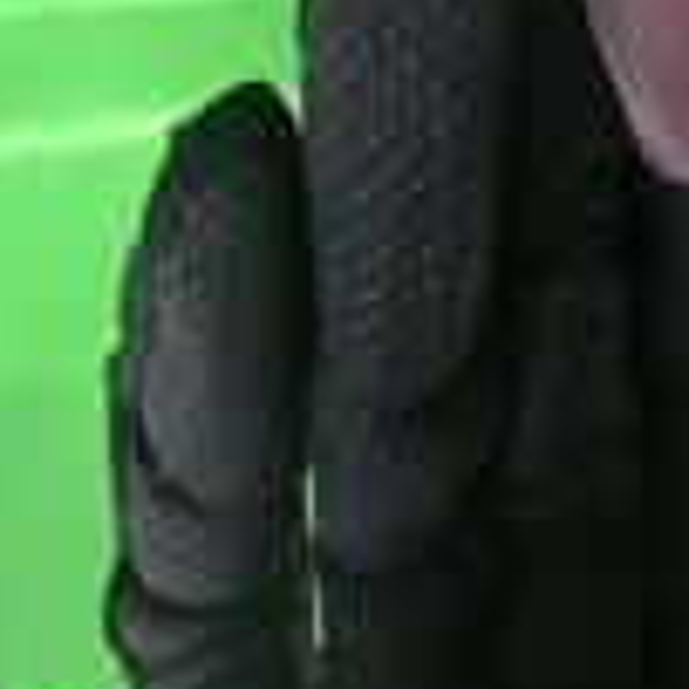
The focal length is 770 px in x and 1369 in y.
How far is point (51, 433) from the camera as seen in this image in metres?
1.243

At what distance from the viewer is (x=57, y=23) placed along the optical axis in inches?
43.79

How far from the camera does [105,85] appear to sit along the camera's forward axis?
114.8cm

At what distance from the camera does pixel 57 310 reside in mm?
1202

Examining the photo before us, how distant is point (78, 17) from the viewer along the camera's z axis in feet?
3.663

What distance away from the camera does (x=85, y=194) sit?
117.7 centimetres

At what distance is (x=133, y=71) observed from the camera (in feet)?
3.795

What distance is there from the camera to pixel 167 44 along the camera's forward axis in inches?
45.77

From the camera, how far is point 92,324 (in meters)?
1.226
